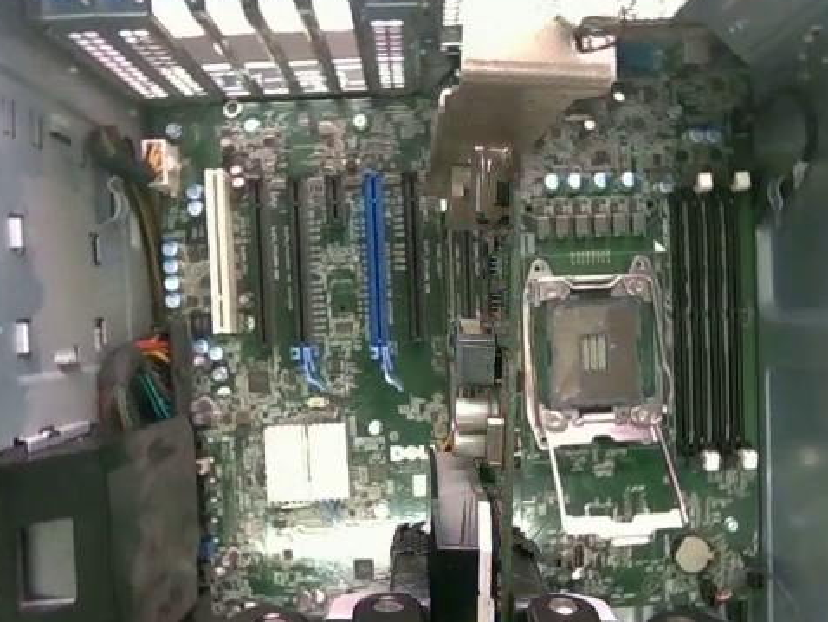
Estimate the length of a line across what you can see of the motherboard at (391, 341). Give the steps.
True size ≈ 30.4 cm
Edge pixels: (195, 351), (752, 324)
Size in pixels = √((752 - 195)² + (351 - 324)²) = 558 px
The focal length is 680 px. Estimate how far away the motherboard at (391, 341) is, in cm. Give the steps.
Depth = focal length · true size / size in pixels = 680 · 30.4 / 558 = 37.0 cm
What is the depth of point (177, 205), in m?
0.368
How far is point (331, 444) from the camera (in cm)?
36.6
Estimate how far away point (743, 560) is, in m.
0.380
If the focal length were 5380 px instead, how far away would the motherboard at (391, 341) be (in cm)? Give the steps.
Depth = focal length · true size / size in pixels = 5380 · 30.4 / 558 = 293.1 cm
